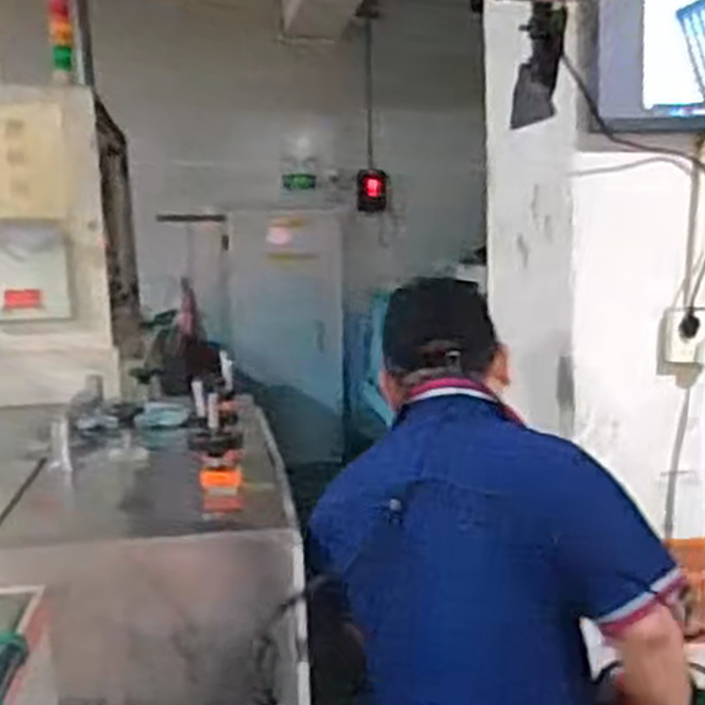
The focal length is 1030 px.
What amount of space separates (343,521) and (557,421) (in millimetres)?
526

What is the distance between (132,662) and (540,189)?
109.8cm

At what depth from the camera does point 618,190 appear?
1.74 metres

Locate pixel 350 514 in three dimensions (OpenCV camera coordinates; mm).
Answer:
(-2, 248, 1549)

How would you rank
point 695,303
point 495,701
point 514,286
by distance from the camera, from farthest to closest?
point 514,286 → point 695,303 → point 495,701

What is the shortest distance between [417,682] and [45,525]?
0.89 meters

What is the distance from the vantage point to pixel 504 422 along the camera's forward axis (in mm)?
1478

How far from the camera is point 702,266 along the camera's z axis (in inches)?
69.77

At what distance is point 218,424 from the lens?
1868 mm

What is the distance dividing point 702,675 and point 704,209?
2.600 ft

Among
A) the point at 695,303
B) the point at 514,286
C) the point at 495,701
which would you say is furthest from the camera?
the point at 514,286

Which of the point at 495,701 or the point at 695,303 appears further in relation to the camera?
the point at 695,303

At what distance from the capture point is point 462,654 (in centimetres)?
150.1

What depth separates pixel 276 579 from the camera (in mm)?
1618

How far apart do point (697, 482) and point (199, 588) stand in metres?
0.91

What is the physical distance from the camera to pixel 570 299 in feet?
5.87

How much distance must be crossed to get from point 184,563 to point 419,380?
18.36 inches

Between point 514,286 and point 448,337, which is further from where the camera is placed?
point 514,286

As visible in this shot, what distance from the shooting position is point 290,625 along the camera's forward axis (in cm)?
162.1

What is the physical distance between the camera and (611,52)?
168.0 centimetres

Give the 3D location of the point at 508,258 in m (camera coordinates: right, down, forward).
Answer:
(0.326, -0.189, 2.150)

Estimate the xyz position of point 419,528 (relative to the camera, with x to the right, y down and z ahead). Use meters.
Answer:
(0.101, 0.265, 1.513)

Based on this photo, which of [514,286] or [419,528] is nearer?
[419,528]
